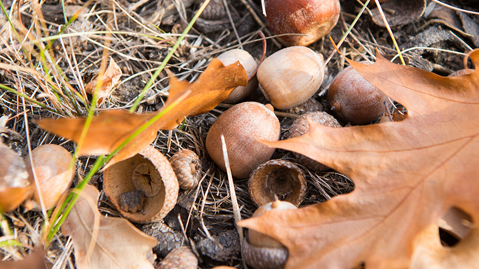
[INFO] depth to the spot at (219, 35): 16.0 cm
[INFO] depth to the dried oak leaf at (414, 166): 10.4 cm
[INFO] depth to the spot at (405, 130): 10.9 cm
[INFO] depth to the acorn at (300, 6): 14.5 cm
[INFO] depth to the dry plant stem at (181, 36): 12.5 cm
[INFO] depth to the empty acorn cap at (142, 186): 13.1 cm
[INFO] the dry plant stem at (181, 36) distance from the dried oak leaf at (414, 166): 6.6 cm
